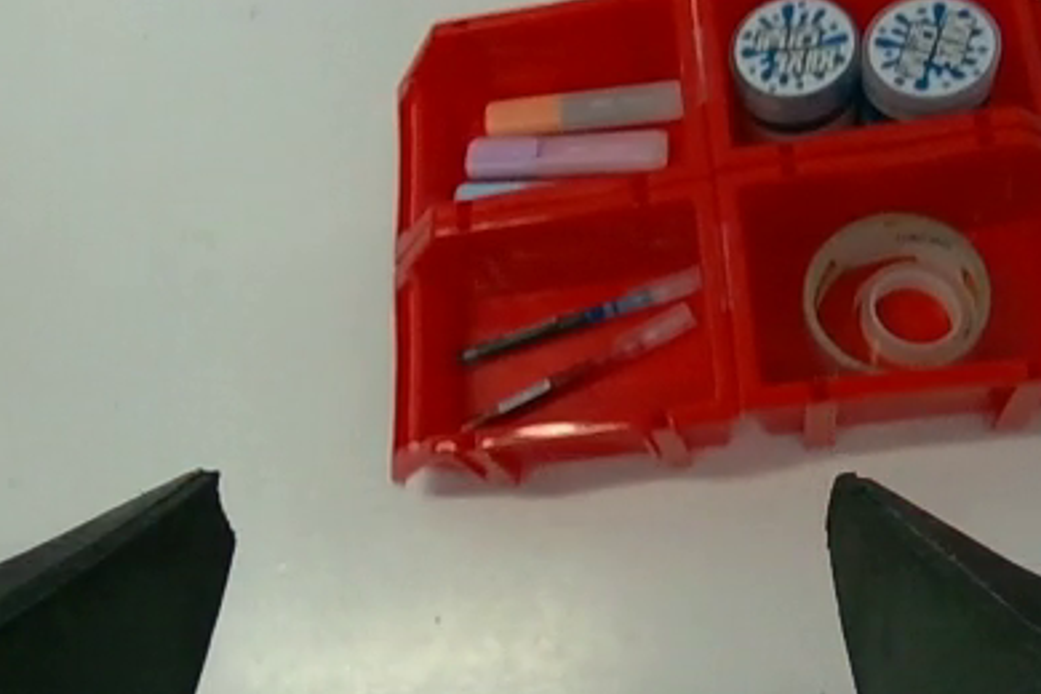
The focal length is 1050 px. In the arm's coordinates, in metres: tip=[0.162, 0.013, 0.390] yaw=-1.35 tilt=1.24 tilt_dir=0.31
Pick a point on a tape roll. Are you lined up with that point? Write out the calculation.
Tape roll: at (924, 252)
Spot straight below the gripper: (751, 682)
Gap right in the picture ≈ 0.098 m
Gap up in the picture ≈ 0.198 m
Picture right, in the arm's axes = (cos(yaw), sin(yaw)) = (cos(-1.35), sin(-1.35)) = (0.219, -0.976)
Picture up, in the arm's axes = (-sin(yaw), cos(yaw)) = (0.976, 0.219)
Move = gap right · picture right + gap up · picture up = 0.098 · (0.219, -0.976) + 0.198 · (0.976, 0.219) = (0.215, -0.052) m
New position = tip + move = (0.162, 0.013) + (0.215, -0.052) = (0.377, -0.039) m
Distance to move = √(0.215² + (-0.052)²) = 0.221 m
Lined up (within 0.02 m)? 0.221 ≥ 0.02, so no
